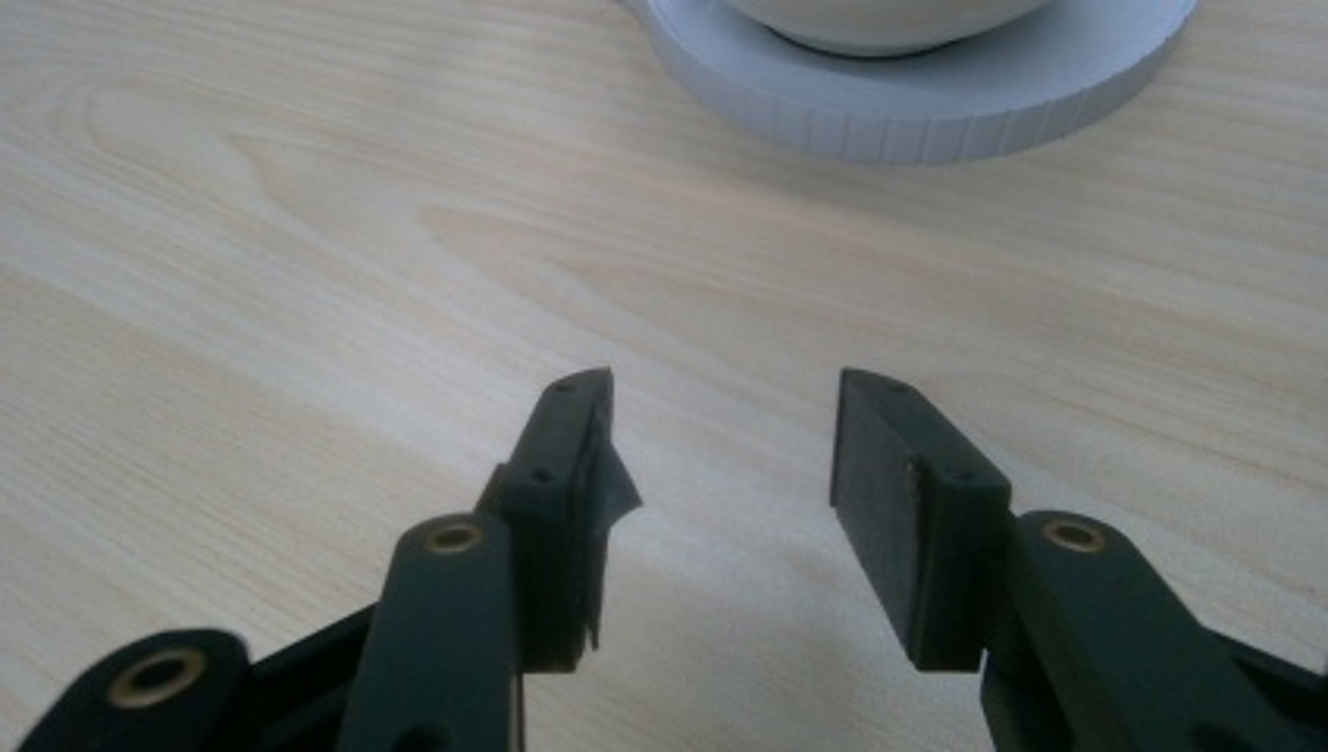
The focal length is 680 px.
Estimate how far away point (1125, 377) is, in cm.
15.1
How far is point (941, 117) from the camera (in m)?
0.177
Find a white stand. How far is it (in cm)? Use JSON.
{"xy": [925, 108], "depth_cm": 17.9}
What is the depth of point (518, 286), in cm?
18.2
